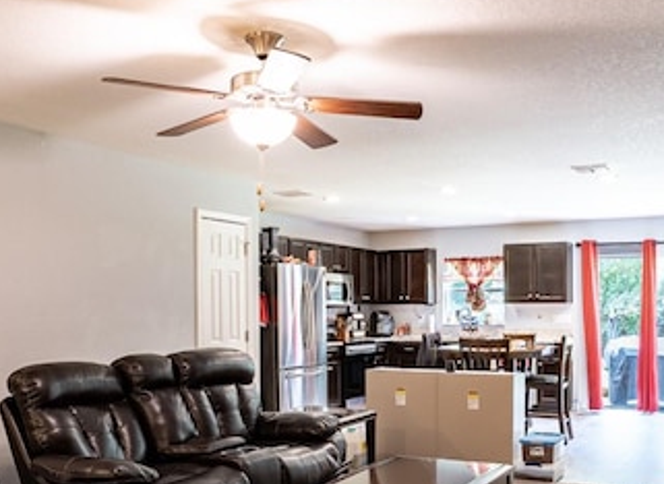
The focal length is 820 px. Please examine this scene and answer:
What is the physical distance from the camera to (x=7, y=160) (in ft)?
15.6

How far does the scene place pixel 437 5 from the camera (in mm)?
3092

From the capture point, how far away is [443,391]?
20.0ft

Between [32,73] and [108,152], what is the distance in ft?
5.86

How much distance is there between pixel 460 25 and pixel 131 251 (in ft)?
10.4

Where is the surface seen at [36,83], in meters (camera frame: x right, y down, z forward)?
(-1.45, -0.77, 3.95)

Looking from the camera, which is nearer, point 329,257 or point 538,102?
point 538,102

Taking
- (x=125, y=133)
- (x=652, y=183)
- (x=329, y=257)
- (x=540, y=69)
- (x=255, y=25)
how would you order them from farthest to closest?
(x=329, y=257)
(x=652, y=183)
(x=125, y=133)
(x=540, y=69)
(x=255, y=25)

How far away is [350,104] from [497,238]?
8.23 m

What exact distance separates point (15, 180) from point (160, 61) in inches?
65.0

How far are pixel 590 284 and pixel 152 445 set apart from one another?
748cm

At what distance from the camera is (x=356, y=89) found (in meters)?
4.29

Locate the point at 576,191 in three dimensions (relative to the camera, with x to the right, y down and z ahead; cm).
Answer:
(225, -46, 793)

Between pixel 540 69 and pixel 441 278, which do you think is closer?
pixel 540 69

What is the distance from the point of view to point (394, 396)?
6.20m

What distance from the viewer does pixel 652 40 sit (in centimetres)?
359

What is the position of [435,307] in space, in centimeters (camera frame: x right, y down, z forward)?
(143, 92, 1165)

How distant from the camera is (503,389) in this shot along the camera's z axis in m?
5.92

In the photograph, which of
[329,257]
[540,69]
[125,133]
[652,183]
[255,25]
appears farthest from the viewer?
[329,257]

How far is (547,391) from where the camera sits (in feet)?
29.6

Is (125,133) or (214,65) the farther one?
(125,133)

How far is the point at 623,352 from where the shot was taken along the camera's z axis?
10.6 metres

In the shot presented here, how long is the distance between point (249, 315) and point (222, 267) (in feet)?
1.78
